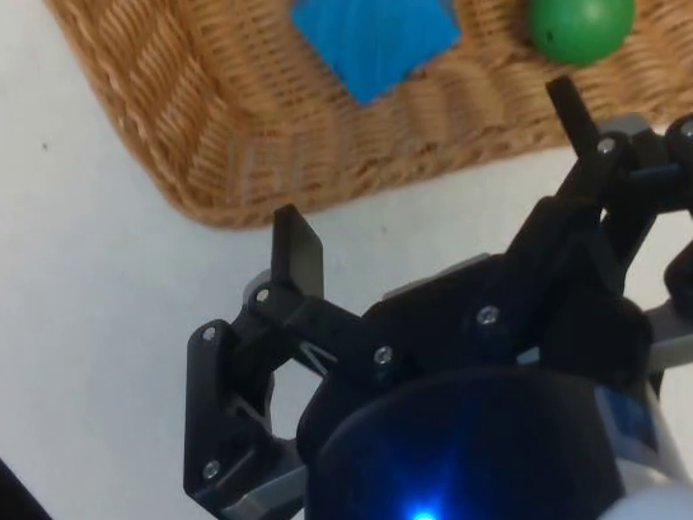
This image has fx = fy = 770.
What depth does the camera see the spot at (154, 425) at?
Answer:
Roughly 532 mm.
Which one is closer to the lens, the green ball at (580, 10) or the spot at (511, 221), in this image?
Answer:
The green ball at (580, 10).
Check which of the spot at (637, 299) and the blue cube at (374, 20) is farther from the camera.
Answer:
The spot at (637, 299).
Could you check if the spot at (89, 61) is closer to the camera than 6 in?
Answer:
No.
